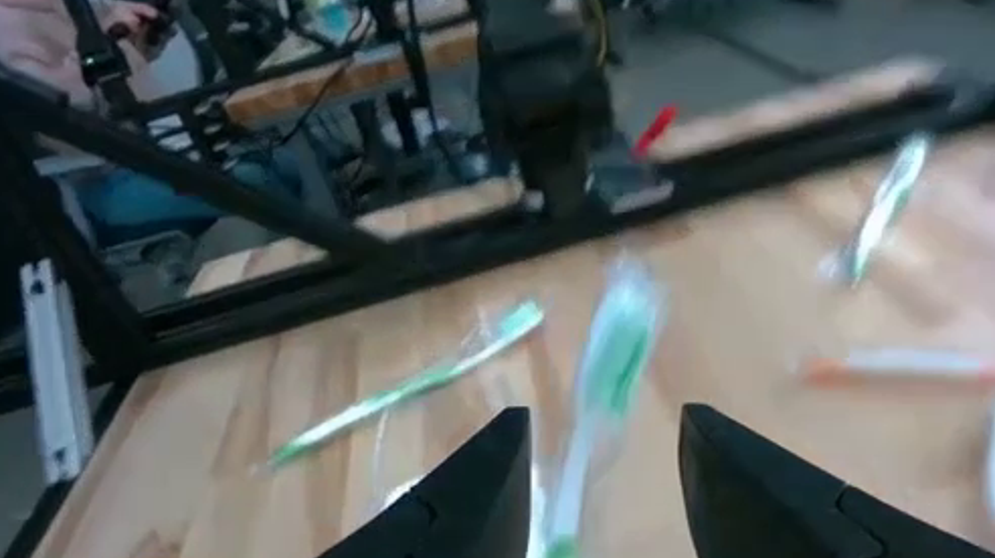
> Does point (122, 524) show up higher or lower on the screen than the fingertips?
Point (122, 524) is lower in the photo.
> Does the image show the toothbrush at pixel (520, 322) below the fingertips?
No.
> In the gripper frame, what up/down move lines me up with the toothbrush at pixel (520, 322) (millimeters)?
Go 94 mm down.
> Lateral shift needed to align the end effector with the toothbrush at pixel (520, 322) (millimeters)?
Close to 33 mm left.
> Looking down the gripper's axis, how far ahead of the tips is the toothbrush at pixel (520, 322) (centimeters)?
31.8 cm along the approach axis.
